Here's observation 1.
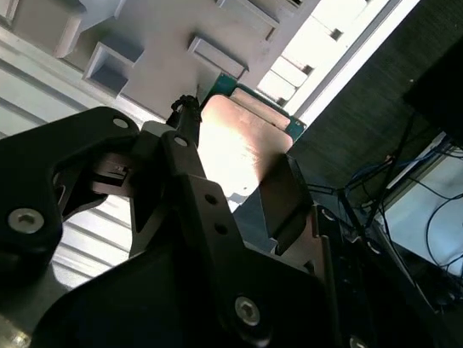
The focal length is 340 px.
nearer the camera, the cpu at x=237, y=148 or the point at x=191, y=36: The cpu at x=237, y=148.
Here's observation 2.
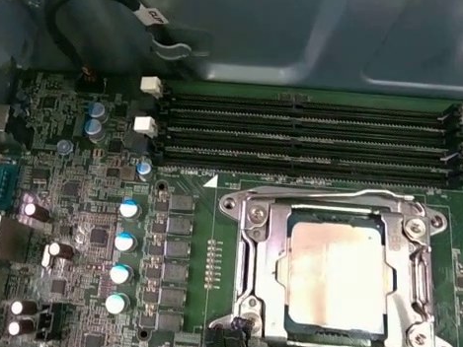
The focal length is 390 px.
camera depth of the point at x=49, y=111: 19.3 cm.
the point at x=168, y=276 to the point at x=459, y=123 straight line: 14.8 cm.
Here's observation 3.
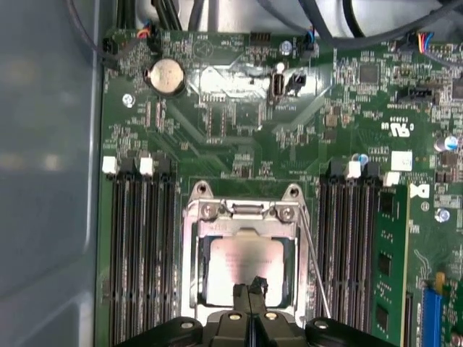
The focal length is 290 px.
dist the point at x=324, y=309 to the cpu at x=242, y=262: 6.0 cm.
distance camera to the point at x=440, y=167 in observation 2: 19.2 cm.
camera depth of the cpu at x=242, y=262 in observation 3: 16.9 cm.
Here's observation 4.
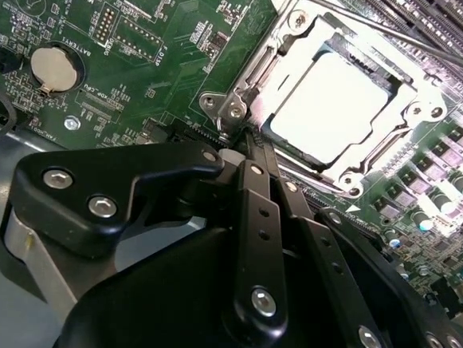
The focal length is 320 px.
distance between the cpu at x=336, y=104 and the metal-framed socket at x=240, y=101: 4.4 cm.
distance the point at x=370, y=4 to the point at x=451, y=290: 18.6 cm.
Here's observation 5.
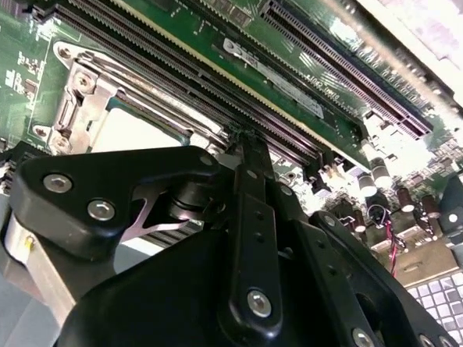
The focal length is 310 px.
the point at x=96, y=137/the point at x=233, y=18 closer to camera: The point at x=233, y=18.
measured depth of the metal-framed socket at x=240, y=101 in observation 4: 14.5 cm.
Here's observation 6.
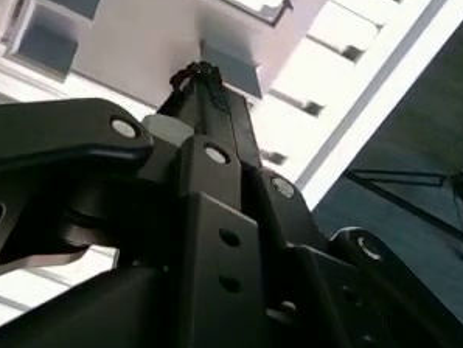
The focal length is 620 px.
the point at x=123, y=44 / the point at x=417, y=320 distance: 25.9 cm.
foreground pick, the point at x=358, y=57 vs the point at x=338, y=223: The point at x=358, y=57.
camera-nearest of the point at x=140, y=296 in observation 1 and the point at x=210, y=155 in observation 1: The point at x=140, y=296 in observation 1.
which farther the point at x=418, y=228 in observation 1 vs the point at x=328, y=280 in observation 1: The point at x=418, y=228 in observation 1.
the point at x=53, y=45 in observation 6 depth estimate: 31.3 cm.
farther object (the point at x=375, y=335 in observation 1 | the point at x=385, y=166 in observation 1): The point at x=385, y=166 in observation 1.
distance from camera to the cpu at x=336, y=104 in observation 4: 14.2 cm.
